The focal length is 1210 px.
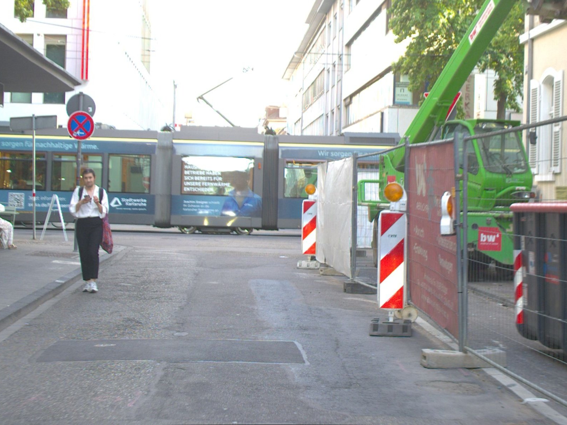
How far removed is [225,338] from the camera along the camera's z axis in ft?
39.0

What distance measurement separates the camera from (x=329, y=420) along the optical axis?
26.1 ft

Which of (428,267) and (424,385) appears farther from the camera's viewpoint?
(428,267)

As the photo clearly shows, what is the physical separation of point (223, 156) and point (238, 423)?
3148 cm

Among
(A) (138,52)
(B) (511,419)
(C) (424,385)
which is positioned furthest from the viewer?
(A) (138,52)

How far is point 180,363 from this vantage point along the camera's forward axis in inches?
400

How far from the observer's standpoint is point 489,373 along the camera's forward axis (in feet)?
33.8

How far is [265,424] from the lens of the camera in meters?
7.66

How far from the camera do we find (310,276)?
20.2 m

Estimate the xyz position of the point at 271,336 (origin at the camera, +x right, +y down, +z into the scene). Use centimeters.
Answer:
(-12, 124, 1217)

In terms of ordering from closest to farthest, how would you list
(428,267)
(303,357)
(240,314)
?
(303,357)
(428,267)
(240,314)

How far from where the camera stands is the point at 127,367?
9.86 m

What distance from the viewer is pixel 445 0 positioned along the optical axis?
4316 cm

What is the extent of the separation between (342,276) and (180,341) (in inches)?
366

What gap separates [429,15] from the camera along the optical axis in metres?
42.4

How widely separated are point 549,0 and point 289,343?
902 centimetres

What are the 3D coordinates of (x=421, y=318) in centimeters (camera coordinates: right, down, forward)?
(156, 119, 1376)

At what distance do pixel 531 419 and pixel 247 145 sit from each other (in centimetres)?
3096

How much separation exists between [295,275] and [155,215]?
746 inches

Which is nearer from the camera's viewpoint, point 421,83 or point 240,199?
point 240,199

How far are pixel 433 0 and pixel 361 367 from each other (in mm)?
35300

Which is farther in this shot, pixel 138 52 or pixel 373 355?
pixel 138 52

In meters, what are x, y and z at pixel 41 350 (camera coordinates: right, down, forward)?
(-2.18, 1.24, 10.93)
